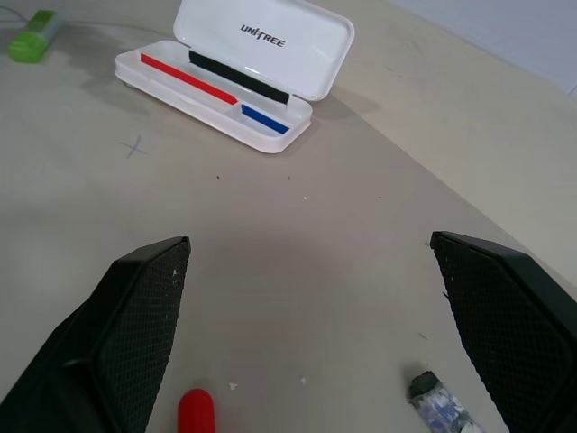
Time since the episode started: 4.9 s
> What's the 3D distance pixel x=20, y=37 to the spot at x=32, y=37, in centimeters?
1.1
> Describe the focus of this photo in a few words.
Slightly soft but mostly clear.
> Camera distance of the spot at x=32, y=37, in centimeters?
36.8
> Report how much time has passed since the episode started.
4.9 s have passed since the episode started.
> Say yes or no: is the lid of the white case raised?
Yes, the white case's lid is raised.
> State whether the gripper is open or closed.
The gripper is open, with a wide gap between its two black fingers.
